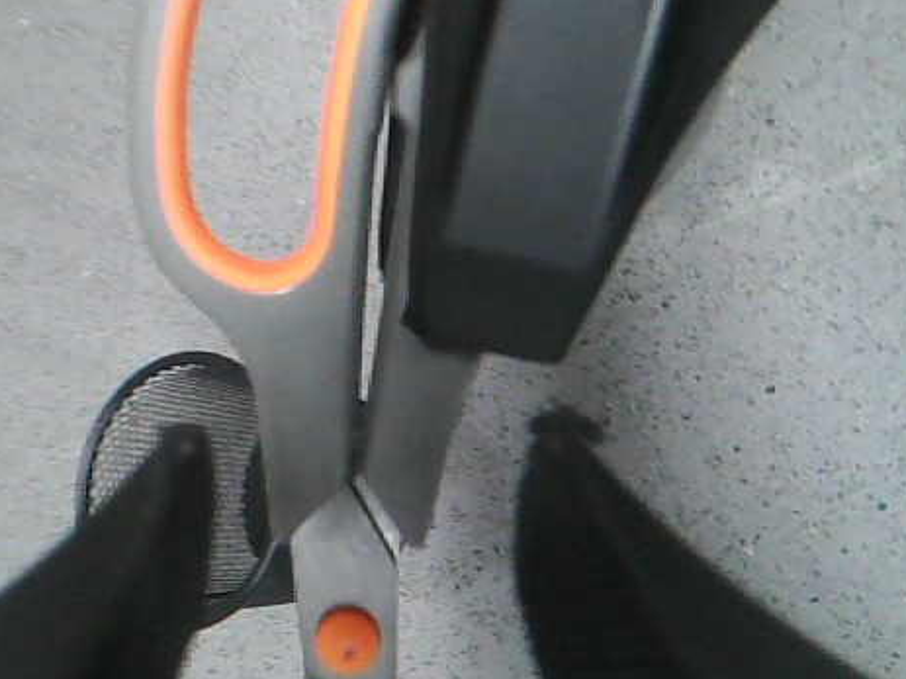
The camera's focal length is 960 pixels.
Prompt: gripper pushed 3.3 cm where it points... still short of the scissors at pixel 353,466?
A. No B. Yes
Response: A

Prompt: Is the gripper's aim off the orange-lined handle at pixel 286,269 by no more than 1 cm?
A. No B. Yes
Response: A

Prompt: Estimate how much forward motion is left before the fingertips come level with the orange-lined handle at pixel 286,269.
Response: 1.3 cm

